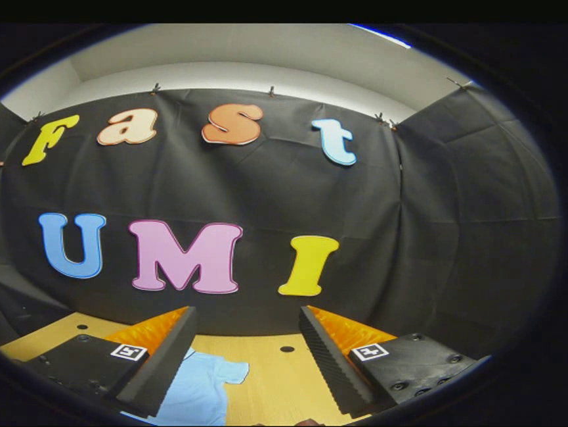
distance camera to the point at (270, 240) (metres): 0.645
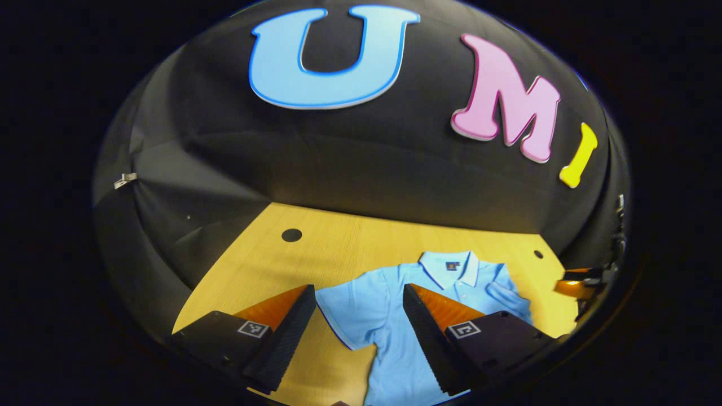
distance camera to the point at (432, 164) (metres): 0.352
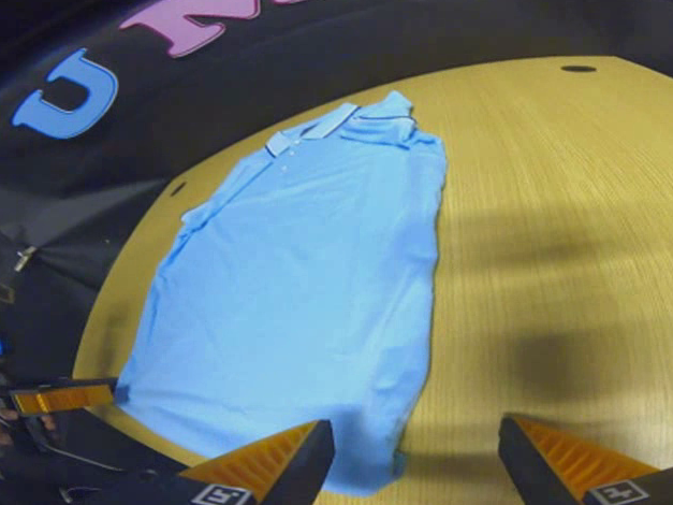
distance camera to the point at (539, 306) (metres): 0.159
